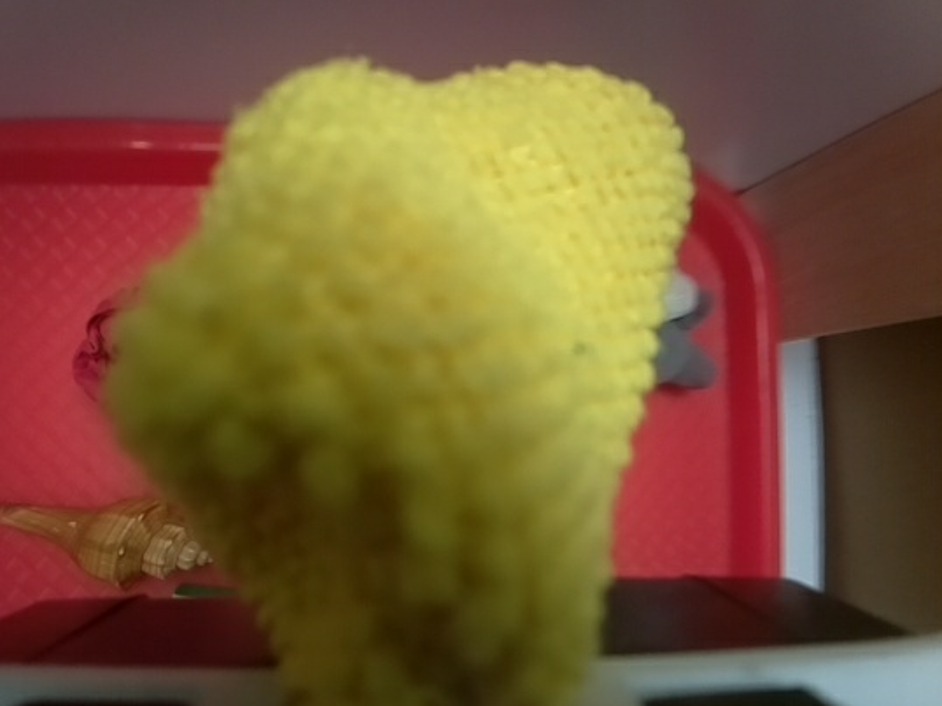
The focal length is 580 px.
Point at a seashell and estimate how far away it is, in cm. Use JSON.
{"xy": [133, 536], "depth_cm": 19.5}
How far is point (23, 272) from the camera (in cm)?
21.6
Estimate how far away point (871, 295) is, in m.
0.211
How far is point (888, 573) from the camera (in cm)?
25.0
